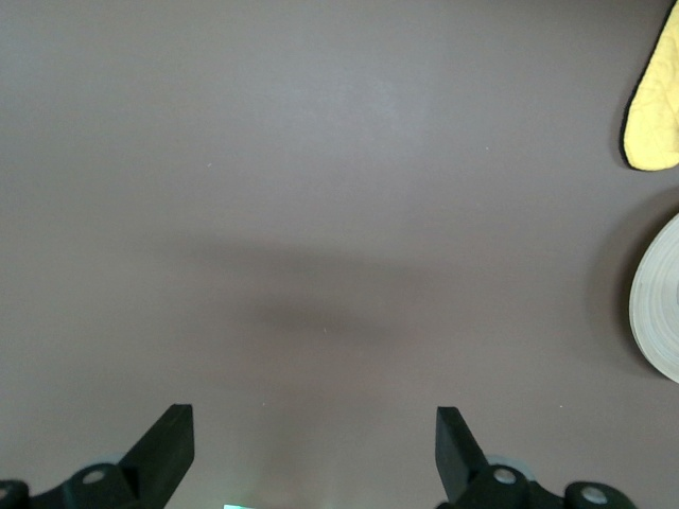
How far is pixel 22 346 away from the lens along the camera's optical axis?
1.965 ft

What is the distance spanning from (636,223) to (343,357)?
1.505ft

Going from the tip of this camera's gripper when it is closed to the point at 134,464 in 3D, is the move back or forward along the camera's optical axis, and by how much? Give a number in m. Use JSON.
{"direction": "back", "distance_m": 0.050}

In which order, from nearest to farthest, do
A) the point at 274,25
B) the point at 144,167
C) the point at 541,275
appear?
1. the point at 274,25
2. the point at 144,167
3. the point at 541,275

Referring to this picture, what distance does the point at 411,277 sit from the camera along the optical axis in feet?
1.915

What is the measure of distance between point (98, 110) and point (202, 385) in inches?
16.02

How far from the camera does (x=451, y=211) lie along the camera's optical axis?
1.856ft

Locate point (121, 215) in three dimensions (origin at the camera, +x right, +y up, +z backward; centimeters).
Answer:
(-30.3, 5.9, -56.0)

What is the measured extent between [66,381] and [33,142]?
0.346 m

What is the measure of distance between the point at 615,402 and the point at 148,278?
73.0cm

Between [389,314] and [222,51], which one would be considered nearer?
[222,51]

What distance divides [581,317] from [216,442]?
1.923 ft

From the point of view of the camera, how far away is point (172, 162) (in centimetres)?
54.6

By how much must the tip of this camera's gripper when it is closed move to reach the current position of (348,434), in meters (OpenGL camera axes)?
(0.019, -0.210, -0.473)

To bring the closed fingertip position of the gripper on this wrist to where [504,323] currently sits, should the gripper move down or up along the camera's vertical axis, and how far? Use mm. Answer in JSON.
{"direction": "down", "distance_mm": 33}

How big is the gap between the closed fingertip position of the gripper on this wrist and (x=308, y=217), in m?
0.417

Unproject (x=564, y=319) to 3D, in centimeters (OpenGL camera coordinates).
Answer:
(32.8, -9.0, -60.4)

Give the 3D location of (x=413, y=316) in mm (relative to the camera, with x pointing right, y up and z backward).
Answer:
(102, -83, -597)

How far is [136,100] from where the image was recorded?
0.529 metres

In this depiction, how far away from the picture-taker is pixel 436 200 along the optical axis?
1.844 ft

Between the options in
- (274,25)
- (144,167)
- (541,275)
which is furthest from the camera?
(541,275)

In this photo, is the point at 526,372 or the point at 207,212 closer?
the point at 207,212

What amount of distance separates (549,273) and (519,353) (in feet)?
0.422

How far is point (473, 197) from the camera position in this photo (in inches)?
22.15

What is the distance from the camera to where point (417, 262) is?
0.579 meters

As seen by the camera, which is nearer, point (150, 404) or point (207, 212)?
point (207, 212)

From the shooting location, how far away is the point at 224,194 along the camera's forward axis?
1.822 feet
